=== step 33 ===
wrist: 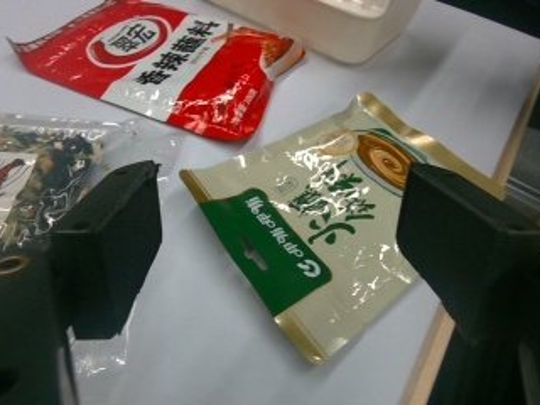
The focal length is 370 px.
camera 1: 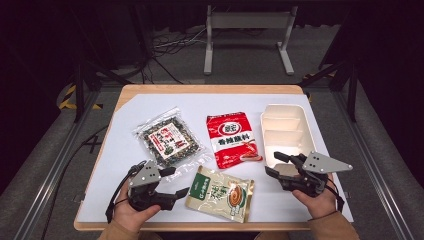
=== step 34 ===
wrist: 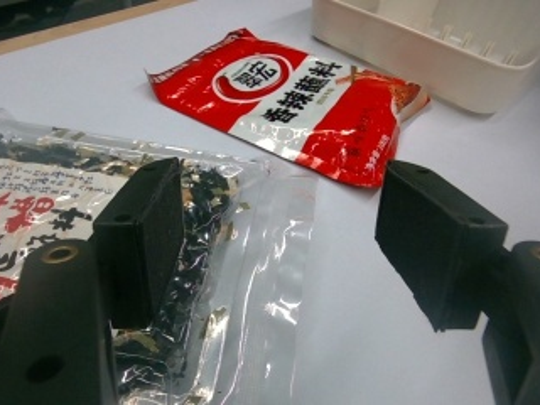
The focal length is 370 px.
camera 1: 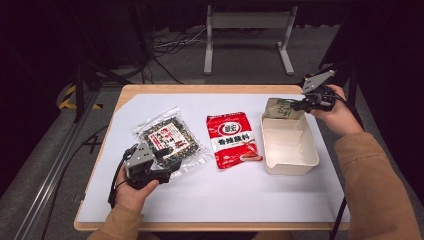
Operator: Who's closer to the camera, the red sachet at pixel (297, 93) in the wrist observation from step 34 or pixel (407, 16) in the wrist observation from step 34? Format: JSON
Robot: {"value": "red sachet at pixel (297, 93) in the wrist observation from step 34"}
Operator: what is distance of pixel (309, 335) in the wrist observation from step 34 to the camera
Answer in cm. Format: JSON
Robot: {"value_cm": 18.4}
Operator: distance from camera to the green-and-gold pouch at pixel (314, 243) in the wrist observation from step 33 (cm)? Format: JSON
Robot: {"value_cm": 22.1}
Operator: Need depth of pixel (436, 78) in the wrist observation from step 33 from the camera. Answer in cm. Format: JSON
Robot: {"value_cm": 35.5}
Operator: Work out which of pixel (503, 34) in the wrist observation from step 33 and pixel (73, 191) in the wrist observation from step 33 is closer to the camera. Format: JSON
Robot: {"value": "pixel (73, 191) in the wrist observation from step 33"}
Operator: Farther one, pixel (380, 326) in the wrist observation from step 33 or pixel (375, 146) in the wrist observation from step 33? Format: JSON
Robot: {"value": "pixel (375, 146) in the wrist observation from step 33"}
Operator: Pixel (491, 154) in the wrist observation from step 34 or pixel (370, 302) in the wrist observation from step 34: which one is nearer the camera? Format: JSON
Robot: {"value": "pixel (370, 302) in the wrist observation from step 34"}
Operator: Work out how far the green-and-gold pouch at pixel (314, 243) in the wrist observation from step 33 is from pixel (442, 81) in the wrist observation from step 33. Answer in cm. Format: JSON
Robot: {"value_cm": 23.6}
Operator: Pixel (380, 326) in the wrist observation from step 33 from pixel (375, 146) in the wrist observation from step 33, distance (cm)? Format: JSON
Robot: {"value_cm": 12.7}
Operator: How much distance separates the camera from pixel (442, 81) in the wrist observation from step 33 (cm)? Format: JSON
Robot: {"value_cm": 35.2}
